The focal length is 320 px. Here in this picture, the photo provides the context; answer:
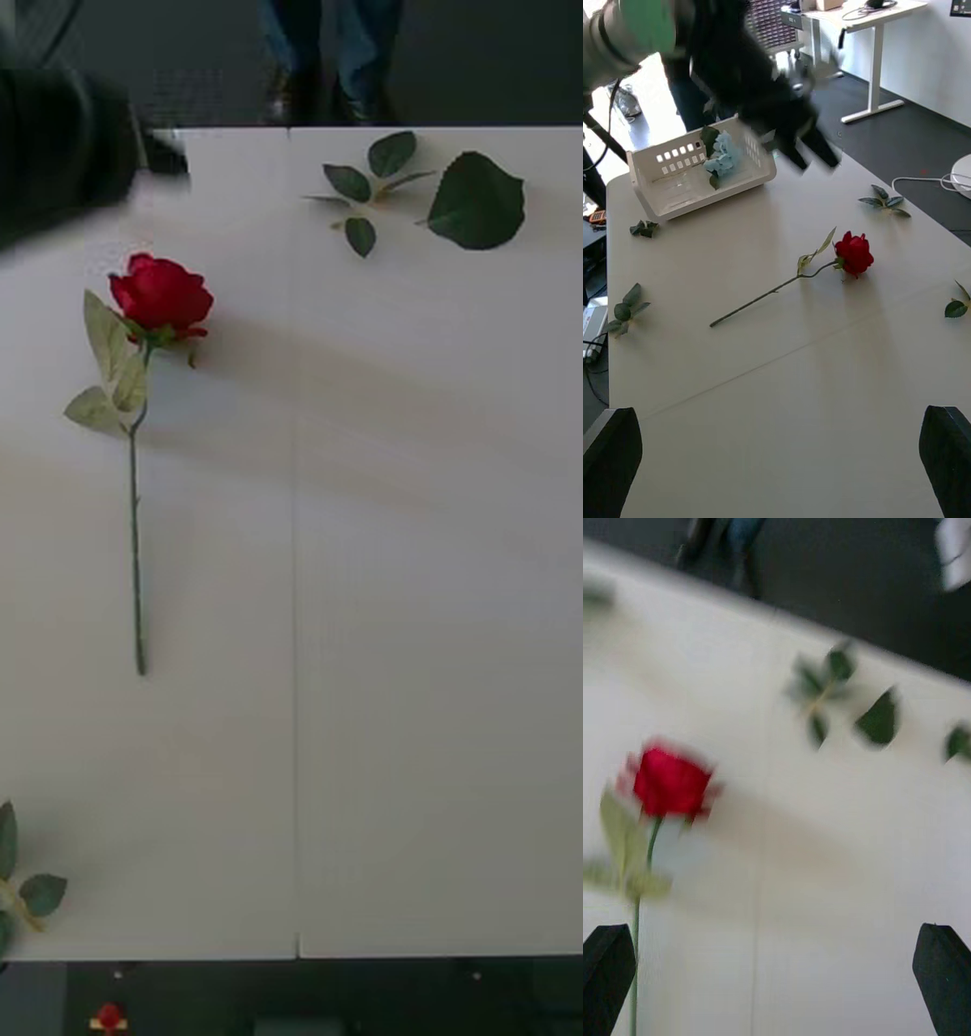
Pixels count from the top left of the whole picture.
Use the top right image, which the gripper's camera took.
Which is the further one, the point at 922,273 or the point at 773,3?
the point at 773,3

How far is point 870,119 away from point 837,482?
287.2cm

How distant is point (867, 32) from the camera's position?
2.982 m

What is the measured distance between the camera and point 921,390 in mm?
463

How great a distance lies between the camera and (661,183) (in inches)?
39.06

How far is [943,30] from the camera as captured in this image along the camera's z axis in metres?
2.210

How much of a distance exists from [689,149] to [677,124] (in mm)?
2886

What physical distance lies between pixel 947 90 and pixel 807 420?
2761mm

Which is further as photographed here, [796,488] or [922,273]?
[922,273]

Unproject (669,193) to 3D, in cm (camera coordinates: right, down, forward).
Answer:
(-30.7, -20.0, 94.6)

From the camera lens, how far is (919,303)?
563 millimetres

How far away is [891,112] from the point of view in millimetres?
2766

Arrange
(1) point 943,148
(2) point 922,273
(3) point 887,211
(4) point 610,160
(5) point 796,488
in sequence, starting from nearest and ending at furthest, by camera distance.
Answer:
(5) point 796,488 < (2) point 922,273 < (3) point 887,211 < (1) point 943,148 < (4) point 610,160

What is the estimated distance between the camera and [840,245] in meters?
0.609

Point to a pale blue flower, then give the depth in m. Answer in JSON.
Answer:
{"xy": [725, 154], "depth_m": 0.917}

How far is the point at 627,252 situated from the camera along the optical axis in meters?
0.799

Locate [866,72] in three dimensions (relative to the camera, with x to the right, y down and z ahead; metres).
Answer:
(0.964, -1.937, 3.249)

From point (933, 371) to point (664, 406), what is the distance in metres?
0.425
